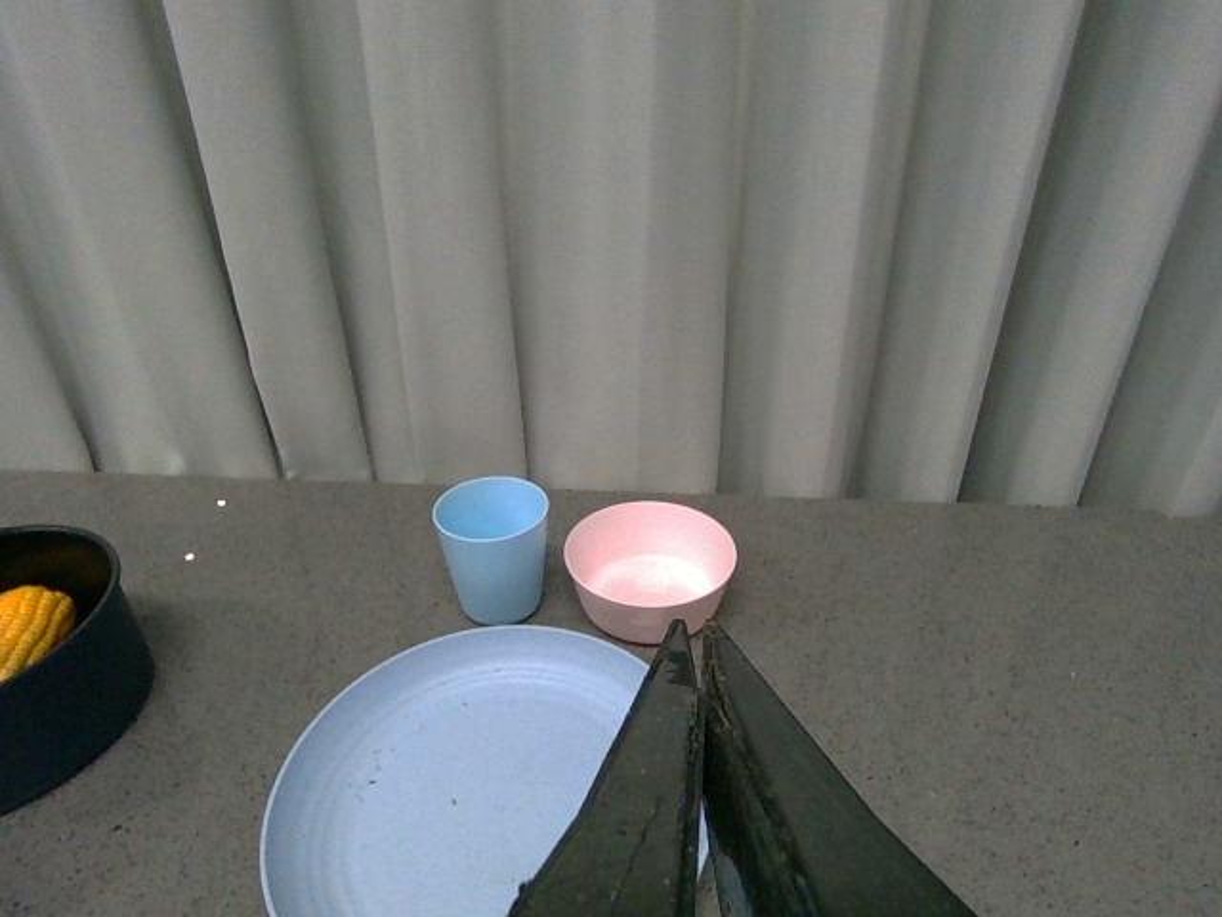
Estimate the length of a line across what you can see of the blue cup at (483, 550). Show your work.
Real size ≈ 6.6 cm
Edges: (443, 550), (545, 550)
Size in pixels = 545 − 443 = 102 px
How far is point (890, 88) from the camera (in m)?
0.513
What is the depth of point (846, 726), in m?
0.453
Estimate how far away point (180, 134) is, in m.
0.564
